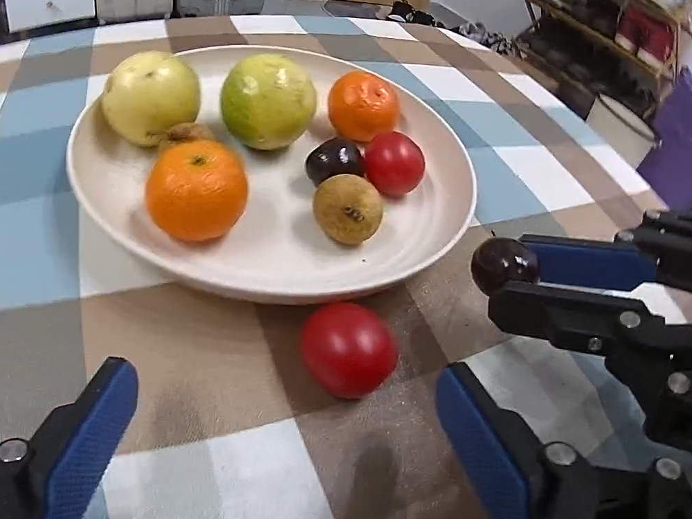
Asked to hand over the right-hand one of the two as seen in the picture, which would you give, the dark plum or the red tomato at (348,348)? the dark plum
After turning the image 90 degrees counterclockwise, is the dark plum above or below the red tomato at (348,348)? above
